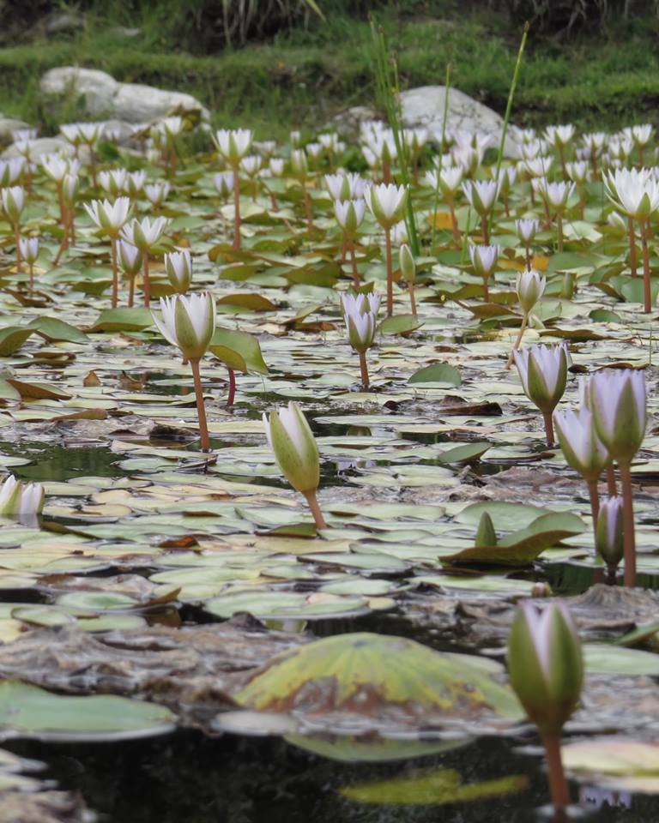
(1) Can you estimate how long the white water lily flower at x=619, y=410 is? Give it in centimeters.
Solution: It comes to about 7.0 centimeters.
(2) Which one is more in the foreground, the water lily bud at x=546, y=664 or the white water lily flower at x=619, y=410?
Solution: I'd say the water lily bud.
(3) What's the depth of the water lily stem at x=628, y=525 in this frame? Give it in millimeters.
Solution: 1369 millimeters from the camera.
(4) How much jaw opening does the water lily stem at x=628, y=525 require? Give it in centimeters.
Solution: That'd be about 0.9 centimeters.
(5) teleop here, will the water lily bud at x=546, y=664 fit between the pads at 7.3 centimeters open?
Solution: Yes.
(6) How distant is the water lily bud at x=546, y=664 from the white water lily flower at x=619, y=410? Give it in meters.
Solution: 0.358 meters or so.
